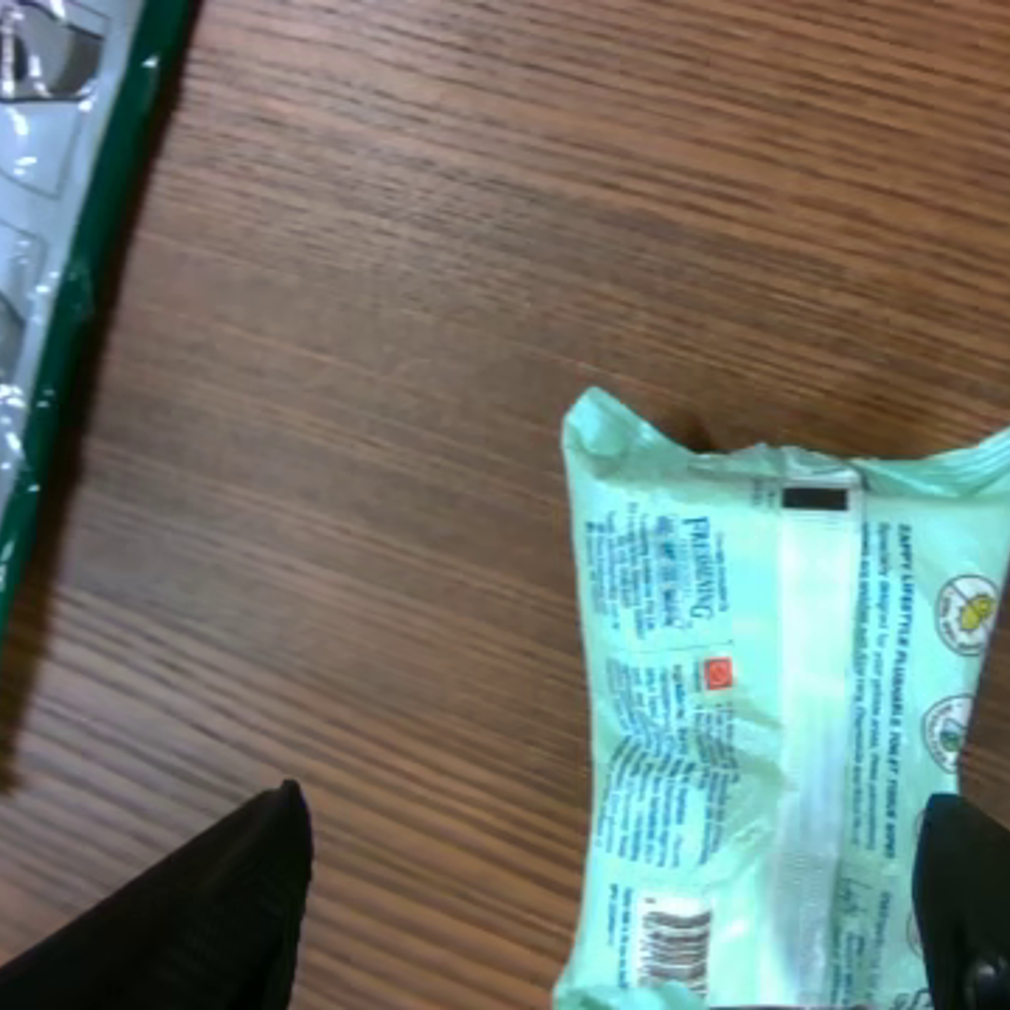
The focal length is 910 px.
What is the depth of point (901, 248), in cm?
16.8
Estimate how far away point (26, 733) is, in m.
0.234
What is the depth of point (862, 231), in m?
0.169
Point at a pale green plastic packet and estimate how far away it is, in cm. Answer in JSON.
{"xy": [792, 570], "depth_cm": 14.6}
